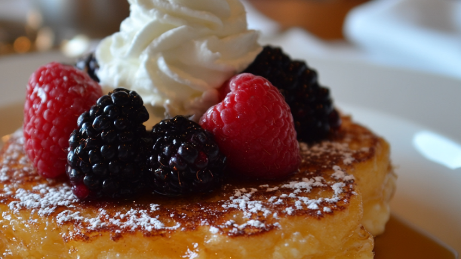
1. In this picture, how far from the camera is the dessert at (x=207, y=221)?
The dessert at (x=207, y=221) sits about 18.5 centimeters away.
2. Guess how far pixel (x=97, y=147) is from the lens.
Approximately 18.9 centimeters.
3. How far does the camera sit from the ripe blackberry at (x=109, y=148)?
I'd say 18.9 centimeters.
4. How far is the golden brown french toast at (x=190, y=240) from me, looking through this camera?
18.3 centimeters or so.
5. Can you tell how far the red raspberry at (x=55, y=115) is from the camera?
Approximately 20.2 centimeters.
